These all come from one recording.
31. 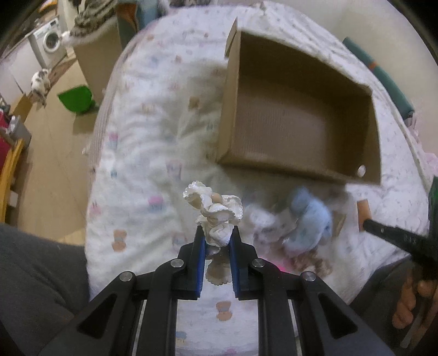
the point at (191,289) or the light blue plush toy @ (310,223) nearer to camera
The point at (191,289)
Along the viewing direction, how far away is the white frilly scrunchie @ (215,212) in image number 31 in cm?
9.8 cm
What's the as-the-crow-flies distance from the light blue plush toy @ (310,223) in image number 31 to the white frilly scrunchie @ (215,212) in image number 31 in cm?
13.3 cm
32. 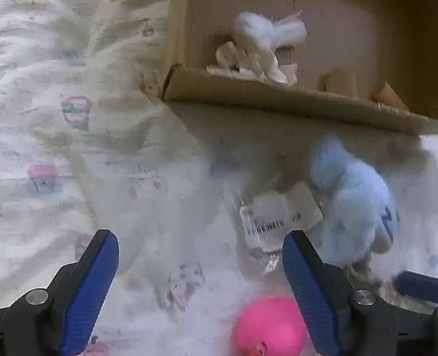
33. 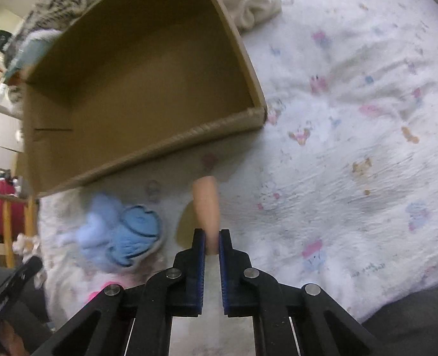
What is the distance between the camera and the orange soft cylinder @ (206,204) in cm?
12.3 cm
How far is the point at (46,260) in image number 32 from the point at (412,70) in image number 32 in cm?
39.4 cm
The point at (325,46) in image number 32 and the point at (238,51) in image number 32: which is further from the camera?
The point at (325,46) in image number 32
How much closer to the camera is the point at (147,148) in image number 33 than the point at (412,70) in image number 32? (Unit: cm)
17.1 cm
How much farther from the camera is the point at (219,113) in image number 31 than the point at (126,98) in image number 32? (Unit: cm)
6.8 cm
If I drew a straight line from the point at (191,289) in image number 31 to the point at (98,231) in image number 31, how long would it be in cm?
18.3 cm
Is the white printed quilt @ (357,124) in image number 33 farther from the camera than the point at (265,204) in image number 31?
Nope
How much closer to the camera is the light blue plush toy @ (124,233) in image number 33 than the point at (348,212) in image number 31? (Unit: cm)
8.9 cm
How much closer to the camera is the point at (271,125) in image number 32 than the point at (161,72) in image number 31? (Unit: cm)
3.9 cm
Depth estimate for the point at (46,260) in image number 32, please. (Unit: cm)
17.3 cm
